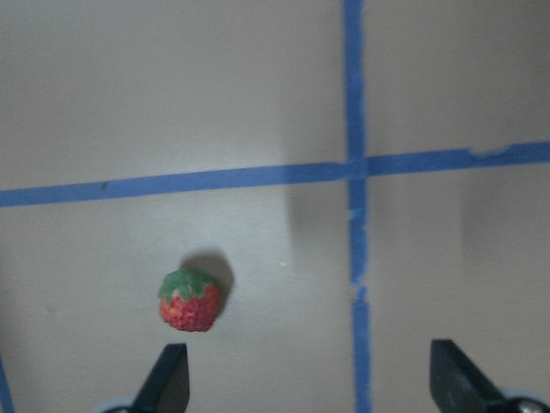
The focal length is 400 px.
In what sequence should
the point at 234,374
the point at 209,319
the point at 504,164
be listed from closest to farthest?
1. the point at 504,164
2. the point at 209,319
3. the point at 234,374

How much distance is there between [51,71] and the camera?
0.212m

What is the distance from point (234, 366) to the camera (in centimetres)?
23.2

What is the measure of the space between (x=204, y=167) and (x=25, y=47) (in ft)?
0.378

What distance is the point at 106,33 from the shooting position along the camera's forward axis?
0.203 m

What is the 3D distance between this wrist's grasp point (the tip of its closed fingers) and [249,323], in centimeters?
7.0

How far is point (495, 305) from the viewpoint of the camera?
0.663 ft

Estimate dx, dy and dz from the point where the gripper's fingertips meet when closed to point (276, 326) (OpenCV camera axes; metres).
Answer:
(-0.012, 0.008, 0.063)

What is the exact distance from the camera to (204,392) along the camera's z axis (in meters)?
0.239

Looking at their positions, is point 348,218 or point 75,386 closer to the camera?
point 348,218

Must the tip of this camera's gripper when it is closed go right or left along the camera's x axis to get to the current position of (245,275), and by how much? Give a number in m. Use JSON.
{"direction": "left", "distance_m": 0.029}

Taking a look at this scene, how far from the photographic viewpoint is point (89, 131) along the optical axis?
216mm

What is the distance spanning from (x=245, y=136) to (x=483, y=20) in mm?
121

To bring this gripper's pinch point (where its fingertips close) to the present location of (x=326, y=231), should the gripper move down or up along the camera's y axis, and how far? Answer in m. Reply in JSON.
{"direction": "up", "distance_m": 0.046}

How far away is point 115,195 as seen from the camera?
0.221 m

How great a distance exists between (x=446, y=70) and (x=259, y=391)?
0.199 metres

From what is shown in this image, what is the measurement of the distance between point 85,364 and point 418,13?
26.9cm

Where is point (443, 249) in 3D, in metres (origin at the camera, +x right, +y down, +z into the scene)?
(0.084, 0.021, 0.200)

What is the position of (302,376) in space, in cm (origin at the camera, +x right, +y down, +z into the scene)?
(1.5, 9.6, 22.7)

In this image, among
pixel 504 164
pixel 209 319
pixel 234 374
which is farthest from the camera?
pixel 234 374

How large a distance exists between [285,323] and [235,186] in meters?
0.081

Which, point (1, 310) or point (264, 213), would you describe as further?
point (1, 310)

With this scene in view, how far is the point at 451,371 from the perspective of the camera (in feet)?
0.420

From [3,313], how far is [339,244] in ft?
0.701

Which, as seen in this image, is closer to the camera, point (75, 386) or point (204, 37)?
point (204, 37)

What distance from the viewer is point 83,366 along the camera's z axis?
9.78 inches

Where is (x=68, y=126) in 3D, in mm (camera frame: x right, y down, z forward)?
(-113, -45, 217)
